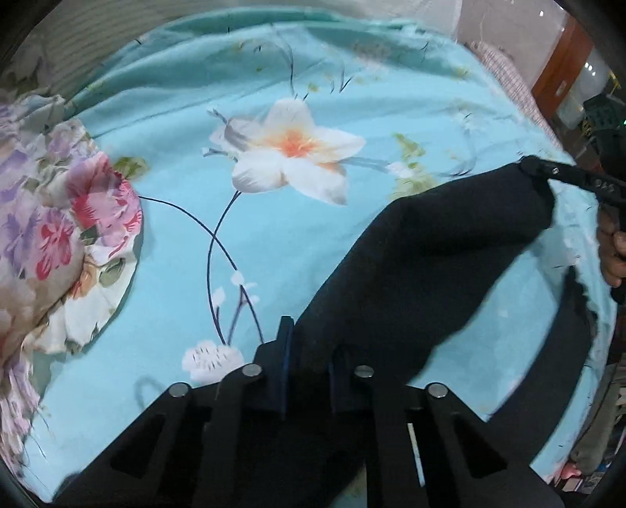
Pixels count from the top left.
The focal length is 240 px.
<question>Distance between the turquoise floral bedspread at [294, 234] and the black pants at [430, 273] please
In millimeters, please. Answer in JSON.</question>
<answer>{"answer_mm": 92}</answer>
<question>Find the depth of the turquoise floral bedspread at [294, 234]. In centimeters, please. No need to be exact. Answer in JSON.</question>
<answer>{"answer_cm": 15}</answer>
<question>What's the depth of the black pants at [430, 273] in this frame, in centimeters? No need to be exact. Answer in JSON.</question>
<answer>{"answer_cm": 14}</answer>
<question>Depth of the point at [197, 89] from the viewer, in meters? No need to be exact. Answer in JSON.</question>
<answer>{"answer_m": 0.16}</answer>
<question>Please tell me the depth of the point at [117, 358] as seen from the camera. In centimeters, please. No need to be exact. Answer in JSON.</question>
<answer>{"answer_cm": 11}</answer>
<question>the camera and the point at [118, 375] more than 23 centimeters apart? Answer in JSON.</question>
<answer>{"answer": false}</answer>
